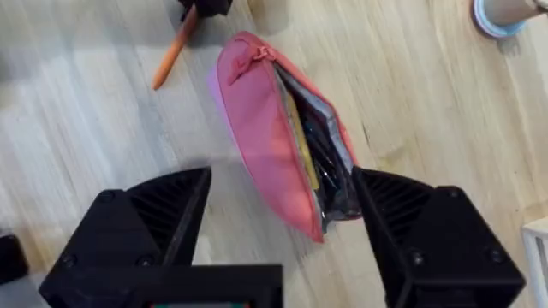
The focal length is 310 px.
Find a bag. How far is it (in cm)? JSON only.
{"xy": [288, 131], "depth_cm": 30.1}
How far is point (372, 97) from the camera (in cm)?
39.8
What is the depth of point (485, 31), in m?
0.414
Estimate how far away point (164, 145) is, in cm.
35.5
